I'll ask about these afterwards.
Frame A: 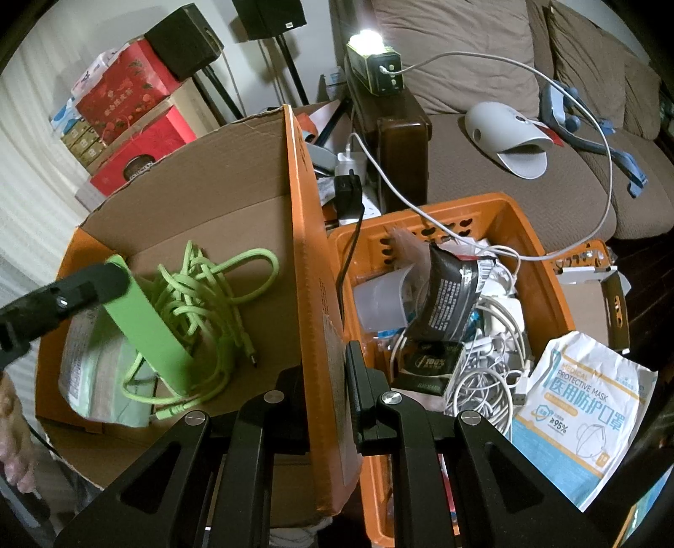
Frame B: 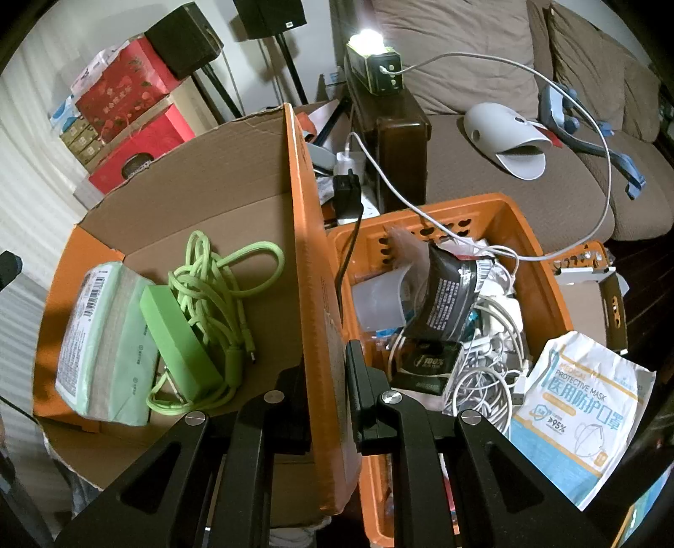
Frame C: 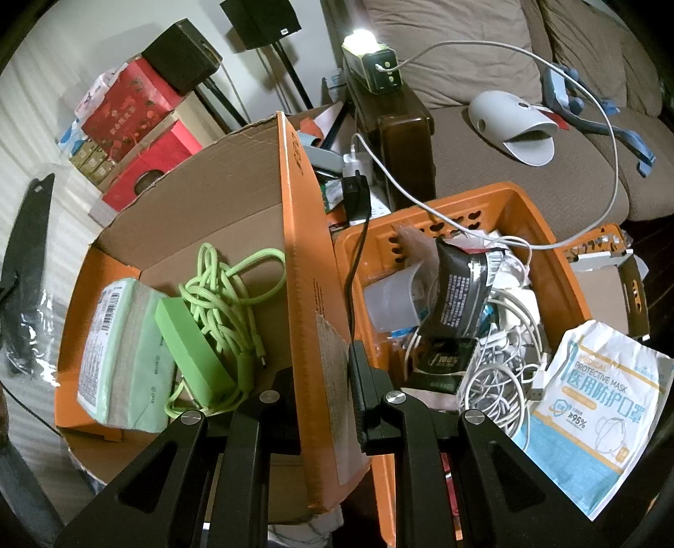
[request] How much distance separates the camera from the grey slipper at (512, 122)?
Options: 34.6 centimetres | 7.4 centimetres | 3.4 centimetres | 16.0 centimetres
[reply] 34.6 centimetres
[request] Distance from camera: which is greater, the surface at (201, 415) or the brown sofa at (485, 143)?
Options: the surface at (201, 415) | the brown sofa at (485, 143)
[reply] the brown sofa at (485, 143)
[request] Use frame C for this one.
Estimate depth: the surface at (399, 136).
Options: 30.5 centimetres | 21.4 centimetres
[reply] 30.5 centimetres
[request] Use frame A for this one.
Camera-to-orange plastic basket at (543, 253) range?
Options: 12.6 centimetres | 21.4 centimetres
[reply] 21.4 centimetres
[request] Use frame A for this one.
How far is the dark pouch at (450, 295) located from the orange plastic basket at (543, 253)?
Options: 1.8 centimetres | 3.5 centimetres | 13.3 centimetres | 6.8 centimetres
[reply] 13.3 centimetres
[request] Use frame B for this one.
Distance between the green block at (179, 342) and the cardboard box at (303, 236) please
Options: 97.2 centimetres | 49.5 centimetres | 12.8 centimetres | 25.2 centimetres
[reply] 12.8 centimetres
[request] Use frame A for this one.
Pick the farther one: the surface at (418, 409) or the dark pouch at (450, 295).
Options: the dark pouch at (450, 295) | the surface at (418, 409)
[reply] the dark pouch at (450, 295)
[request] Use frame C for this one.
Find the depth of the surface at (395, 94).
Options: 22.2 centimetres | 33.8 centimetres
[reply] 33.8 centimetres
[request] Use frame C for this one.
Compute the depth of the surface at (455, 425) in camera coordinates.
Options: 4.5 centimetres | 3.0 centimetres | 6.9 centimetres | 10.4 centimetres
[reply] 6.9 centimetres
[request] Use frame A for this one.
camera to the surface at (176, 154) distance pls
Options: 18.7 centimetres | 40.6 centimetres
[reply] 18.7 centimetres
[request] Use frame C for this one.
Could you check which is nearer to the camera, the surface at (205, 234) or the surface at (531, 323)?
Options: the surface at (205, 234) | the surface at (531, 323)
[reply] the surface at (531, 323)
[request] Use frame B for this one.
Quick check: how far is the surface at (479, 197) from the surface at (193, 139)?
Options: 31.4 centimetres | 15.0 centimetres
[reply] 31.4 centimetres
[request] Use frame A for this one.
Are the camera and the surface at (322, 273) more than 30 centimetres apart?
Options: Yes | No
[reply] No
